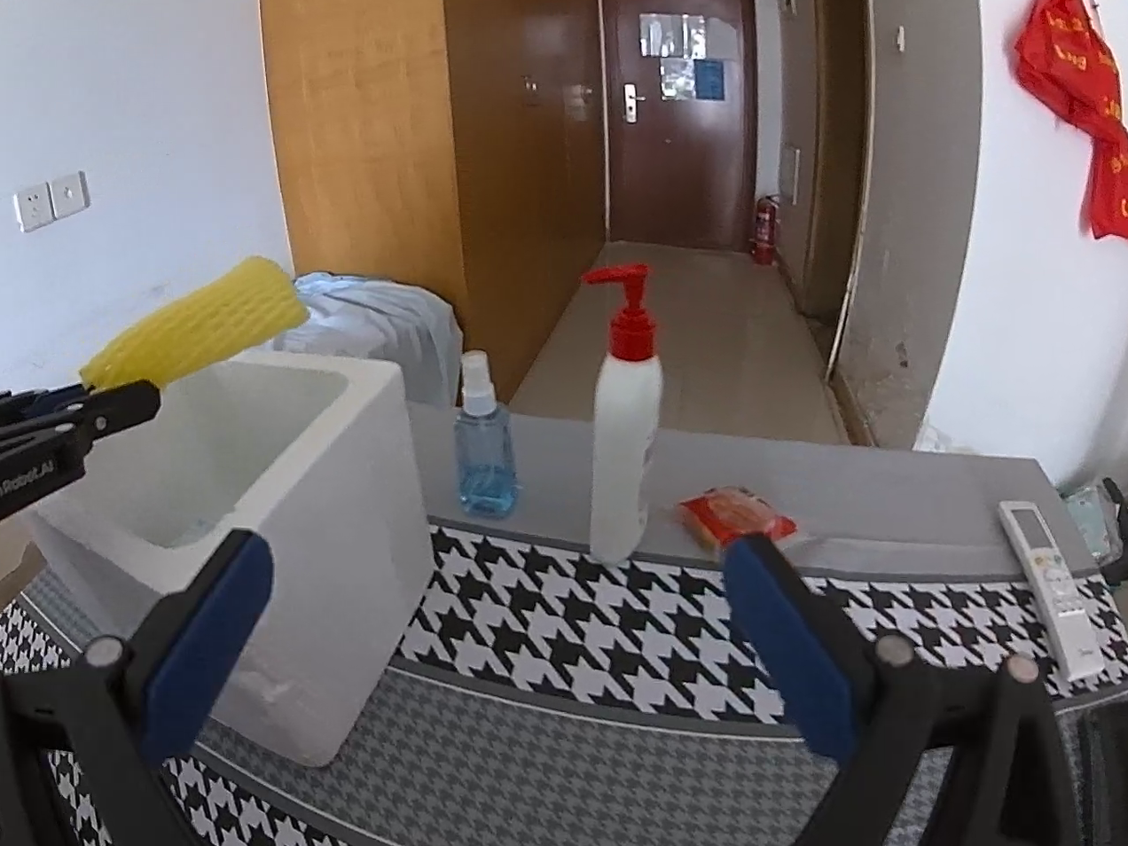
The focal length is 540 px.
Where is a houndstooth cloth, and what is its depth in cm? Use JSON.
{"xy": [585, 628], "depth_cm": 30.6}
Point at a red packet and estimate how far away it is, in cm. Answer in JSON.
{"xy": [736, 517], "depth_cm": 34.5}
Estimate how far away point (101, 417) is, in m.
0.177
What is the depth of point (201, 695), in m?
0.069
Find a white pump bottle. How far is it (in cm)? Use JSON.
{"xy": [625, 433], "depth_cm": 30.2}
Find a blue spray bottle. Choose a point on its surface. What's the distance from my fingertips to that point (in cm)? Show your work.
Where the fingertips would meet: at (501, 529), depth ≈ 12.9 cm
Blue spray bottle: at (485, 442), depth ≈ 37.9 cm
Forward = object depth - fingertip depth = 37.9 - 12.9 = 25.0 cm
Right of the fingertips ≈ -0.9 cm
Down from the fingertips ≈ 0.7 cm
Straight-line distance = √(forward² + right² + down²) = √(25.0² + (-0.9)² + 0.7²) = 25.0 cm
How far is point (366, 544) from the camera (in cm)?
25.7
